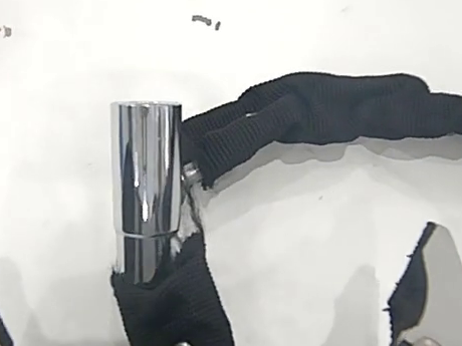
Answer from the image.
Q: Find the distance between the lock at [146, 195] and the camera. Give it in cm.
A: About 12.2 cm
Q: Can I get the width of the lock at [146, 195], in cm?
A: About 1.9 cm
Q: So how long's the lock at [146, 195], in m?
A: About 0.046 m
